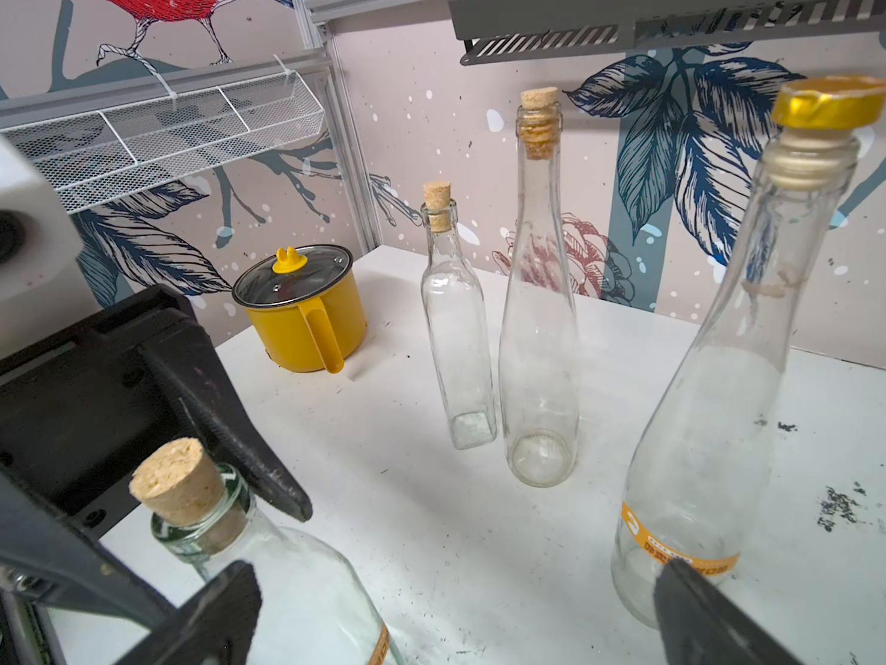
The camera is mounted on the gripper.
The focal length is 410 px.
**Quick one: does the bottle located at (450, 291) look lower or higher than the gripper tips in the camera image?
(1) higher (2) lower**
1

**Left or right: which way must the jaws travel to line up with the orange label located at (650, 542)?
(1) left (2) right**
2

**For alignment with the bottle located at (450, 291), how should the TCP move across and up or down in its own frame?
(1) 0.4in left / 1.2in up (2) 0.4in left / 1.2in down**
2

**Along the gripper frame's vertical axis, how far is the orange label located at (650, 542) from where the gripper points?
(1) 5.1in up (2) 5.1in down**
2

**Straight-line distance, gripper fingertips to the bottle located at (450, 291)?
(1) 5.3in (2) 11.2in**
2

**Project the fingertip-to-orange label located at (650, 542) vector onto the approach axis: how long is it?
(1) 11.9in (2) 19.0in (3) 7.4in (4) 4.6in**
4

